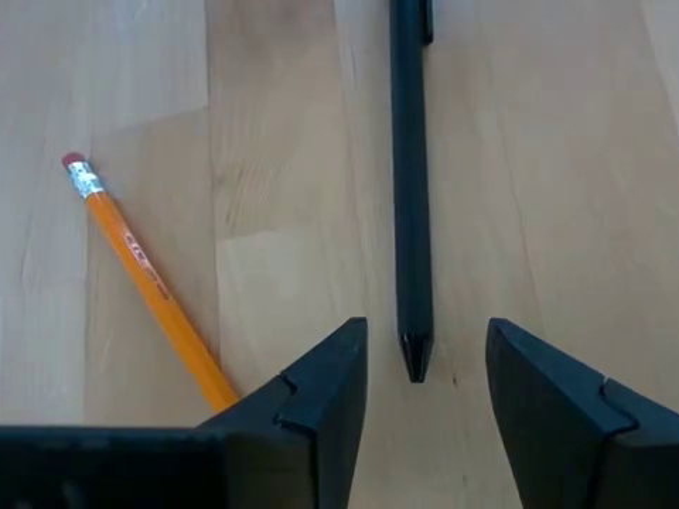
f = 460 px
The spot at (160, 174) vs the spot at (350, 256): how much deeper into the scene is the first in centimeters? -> 2.7 cm
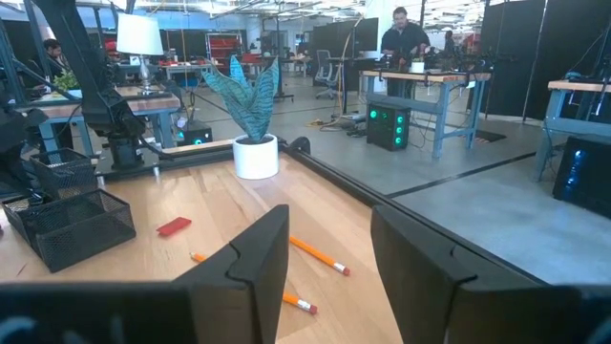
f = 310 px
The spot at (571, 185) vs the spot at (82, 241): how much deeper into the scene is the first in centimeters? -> 208.4 cm
